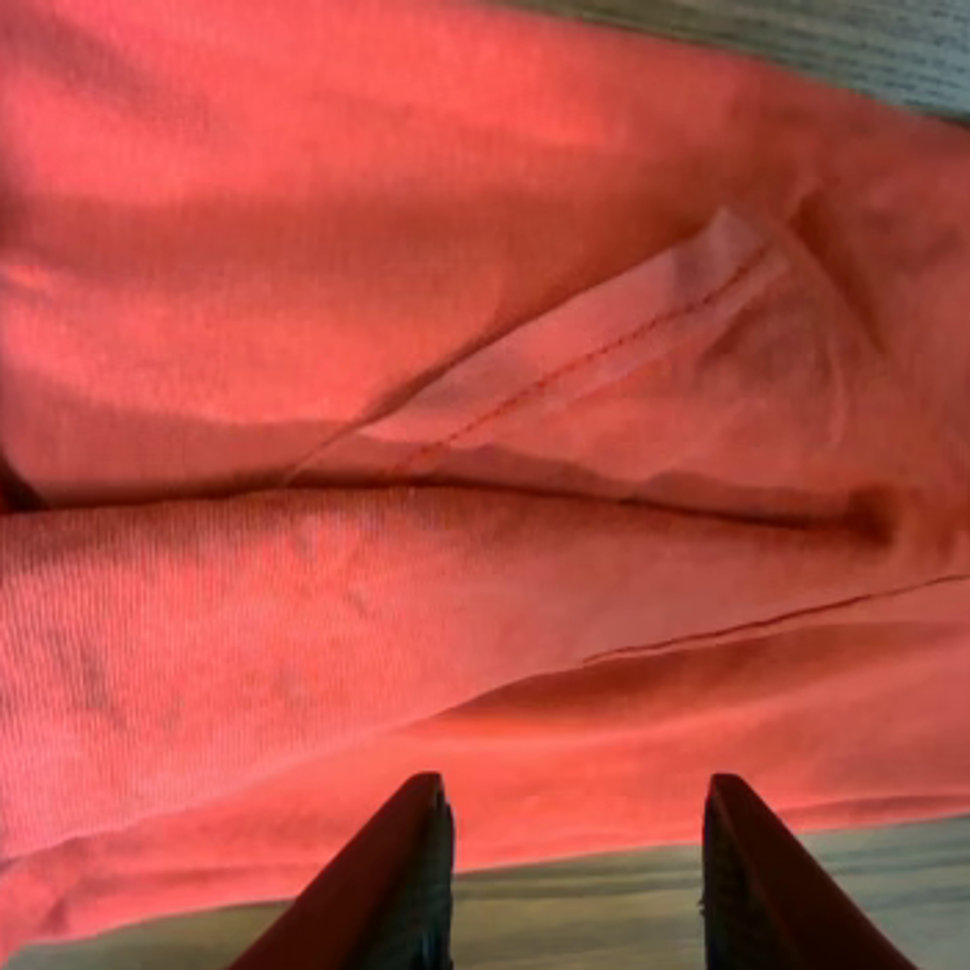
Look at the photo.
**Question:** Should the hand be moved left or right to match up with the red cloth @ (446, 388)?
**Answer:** left

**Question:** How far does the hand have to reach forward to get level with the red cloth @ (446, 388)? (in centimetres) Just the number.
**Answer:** 8.1

